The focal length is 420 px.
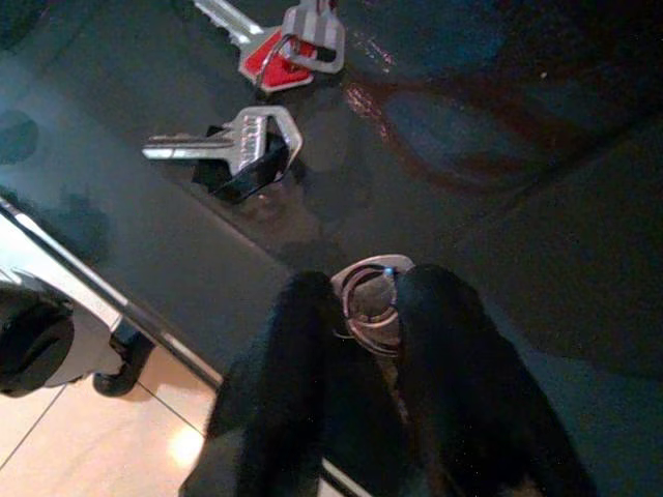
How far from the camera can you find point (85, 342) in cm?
42.7

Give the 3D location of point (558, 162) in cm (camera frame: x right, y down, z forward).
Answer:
(6.3, -2.3, 11.5)

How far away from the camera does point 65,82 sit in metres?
0.131

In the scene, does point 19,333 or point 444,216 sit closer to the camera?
point 444,216

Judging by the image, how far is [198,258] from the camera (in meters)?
0.117

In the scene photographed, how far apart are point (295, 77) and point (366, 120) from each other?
0.077 feet

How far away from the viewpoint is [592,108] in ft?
0.385

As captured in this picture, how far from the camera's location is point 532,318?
0.107 m

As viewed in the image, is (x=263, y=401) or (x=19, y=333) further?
(x=19, y=333)

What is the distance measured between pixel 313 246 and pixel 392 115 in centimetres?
4.4

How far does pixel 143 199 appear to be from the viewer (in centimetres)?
12.1

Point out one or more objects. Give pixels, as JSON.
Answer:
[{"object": "key ring", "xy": [370, 295]}]

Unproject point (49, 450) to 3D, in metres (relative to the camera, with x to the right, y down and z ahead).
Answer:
(-0.447, 0.328, 0.665)

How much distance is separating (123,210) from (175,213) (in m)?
0.016

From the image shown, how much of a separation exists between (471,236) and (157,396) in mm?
691

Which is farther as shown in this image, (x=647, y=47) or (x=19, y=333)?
(x=19, y=333)

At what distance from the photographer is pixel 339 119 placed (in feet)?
0.397

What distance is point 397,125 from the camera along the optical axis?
0.393 ft
